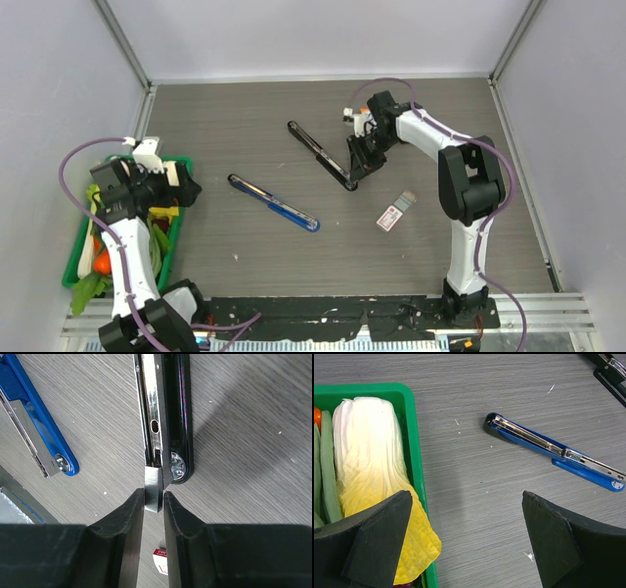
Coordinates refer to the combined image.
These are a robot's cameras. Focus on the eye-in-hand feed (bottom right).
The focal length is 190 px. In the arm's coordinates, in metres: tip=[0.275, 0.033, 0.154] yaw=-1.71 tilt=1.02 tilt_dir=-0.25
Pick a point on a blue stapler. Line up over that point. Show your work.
Blue stapler: at (552, 447)
Where the gripper would land: (449, 496)
Gap right in the picture: about 0.162 m
Gap up in the picture: about 0.078 m
Picture right, in the arm's axes = (cos(yaw), sin(yaw)) = (cos(-1.71), sin(-1.71)) = (-0.139, -0.990)
Picture up, in the arm's axes = (-sin(yaw), cos(yaw)) = (0.990, -0.139)
Move = gap right * picture right + gap up * picture up = 0.162 * (-0.139, -0.990) + 0.078 * (0.990, -0.139) = (0.055, -0.171) m
Target = tip + move = (0.275, 0.033) + (0.055, -0.171) = (0.330, -0.138) m
Length of the move = sqrt(0.055^2 + (-0.171)^2) = 0.180 m
Lined up before the move (within 0.02 m)? 0.180 >= 0.02, so no
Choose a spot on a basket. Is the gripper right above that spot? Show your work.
Basket: at (412, 427)
Where the gripper would land: (449, 496)
Gap right in the picture: about -0.051 m
Gap up in the picture: about 0.080 m
Picture right, in the arm's axes = (cos(yaw), sin(yaw)) = (cos(-1.71), sin(-1.71)) = (-0.139, -0.990)
Picture up, in the arm's axes = (-sin(yaw), cos(yaw)) = (0.990, -0.139)
Move = gap right * picture right + gap up * picture up = -0.051 * (-0.139, -0.990) + 0.080 * (0.990, -0.139) = (0.086, 0.039) m
Target = tip + move = (0.275, 0.033) + (0.086, 0.039) = (0.361, 0.072) m
Length of the move = sqrt(0.086^2 + 0.039^2) = 0.094 m
Lined up (within 0.02 m)? 0.094 >= 0.02, so no
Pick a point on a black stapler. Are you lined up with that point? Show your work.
Black stapler: at (612, 374)
Where the gripper would land: (449, 496)
Gap right in the picture: about 0.293 m
Gap up in the picture: about 0.223 m
Picture right, in the arm's axes = (cos(yaw), sin(yaw)) = (cos(-1.71), sin(-1.71)) = (-0.139, -0.990)
Picture up, in the arm's axes = (-sin(yaw), cos(yaw)) = (0.990, -0.139)
Move = gap right * picture right + gap up * picture up = 0.293 * (-0.139, -0.990) + 0.223 * (0.990, -0.139) = (0.180, -0.321) m
Target = tip + move = (0.275, 0.033) + (0.180, -0.321) = (0.455, -0.288) m
Length of the move = sqrt(0.180^2 + (-0.321)^2) = 0.368 m
Lined up (within 0.02 m)? 0.368 >= 0.02, so no
